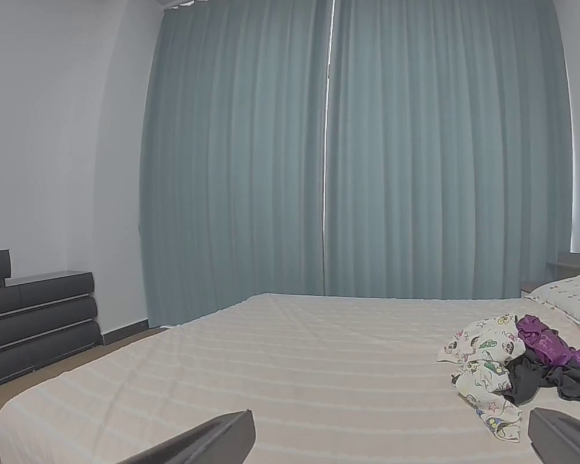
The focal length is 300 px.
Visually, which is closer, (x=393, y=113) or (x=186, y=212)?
(x=393, y=113)

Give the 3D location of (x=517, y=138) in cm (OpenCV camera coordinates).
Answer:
(143.2, -67.1, 157.8)

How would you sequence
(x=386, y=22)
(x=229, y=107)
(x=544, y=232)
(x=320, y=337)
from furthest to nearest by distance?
(x=229, y=107) → (x=386, y=22) → (x=544, y=232) → (x=320, y=337)

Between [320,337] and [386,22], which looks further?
[386,22]

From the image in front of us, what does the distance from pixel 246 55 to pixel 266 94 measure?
42.1cm

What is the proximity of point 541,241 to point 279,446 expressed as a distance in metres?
2.000

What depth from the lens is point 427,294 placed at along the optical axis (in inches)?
70.40

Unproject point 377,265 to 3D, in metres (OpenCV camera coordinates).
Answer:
(0.561, 0.214, 1.916)

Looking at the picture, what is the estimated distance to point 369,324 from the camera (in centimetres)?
112.5

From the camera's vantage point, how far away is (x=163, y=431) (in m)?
0.506

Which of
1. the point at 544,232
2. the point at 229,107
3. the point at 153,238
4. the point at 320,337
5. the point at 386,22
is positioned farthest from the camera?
the point at 153,238

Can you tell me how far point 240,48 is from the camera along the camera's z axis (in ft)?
7.613

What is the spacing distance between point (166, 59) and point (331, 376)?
295.8 cm

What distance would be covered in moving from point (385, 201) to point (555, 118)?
1.337 meters

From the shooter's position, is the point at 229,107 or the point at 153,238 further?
the point at 153,238

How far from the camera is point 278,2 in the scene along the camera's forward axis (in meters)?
2.221

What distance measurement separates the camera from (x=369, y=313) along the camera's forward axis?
130.1 centimetres

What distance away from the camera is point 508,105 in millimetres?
1598

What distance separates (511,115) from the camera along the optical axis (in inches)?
62.64

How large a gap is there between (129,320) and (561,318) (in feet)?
9.807

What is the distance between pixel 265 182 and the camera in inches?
87.21

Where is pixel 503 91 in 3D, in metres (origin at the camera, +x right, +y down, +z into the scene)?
(1.343, -1.003, 1.608)

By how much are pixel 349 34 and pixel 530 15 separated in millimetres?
1363
